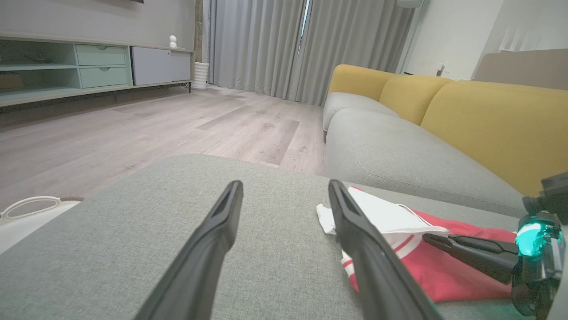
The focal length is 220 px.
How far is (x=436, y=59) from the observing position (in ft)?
6.78

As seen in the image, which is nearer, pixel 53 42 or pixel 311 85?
pixel 53 42

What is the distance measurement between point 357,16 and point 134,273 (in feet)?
12.46

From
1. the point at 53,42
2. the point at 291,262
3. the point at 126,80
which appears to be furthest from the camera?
the point at 126,80

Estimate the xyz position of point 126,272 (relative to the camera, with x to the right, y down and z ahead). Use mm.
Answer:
(-146, 94, 195)

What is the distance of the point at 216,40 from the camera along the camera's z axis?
3.38m

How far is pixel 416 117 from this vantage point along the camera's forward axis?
5.130 ft

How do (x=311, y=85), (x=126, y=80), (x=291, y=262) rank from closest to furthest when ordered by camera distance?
1. (x=291, y=262)
2. (x=126, y=80)
3. (x=311, y=85)

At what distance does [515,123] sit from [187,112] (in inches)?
84.68

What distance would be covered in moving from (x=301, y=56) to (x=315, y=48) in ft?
0.79

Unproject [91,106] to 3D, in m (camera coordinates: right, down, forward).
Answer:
(-1.567, -0.520, 1.692)

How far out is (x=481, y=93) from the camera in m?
1.02

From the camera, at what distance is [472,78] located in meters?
1.53

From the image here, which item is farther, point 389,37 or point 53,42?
point 389,37

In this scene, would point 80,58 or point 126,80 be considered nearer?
point 80,58

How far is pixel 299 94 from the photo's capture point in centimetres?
354.4

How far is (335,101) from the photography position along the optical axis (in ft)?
6.40

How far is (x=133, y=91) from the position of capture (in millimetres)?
2318

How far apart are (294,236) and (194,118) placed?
1833 millimetres

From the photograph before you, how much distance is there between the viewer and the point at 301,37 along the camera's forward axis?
3.23 meters

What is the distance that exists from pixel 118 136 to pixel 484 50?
2.50 m

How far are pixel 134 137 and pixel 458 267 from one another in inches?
62.33

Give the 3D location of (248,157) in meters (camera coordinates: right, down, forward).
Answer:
(-0.220, -0.080, 1.329)
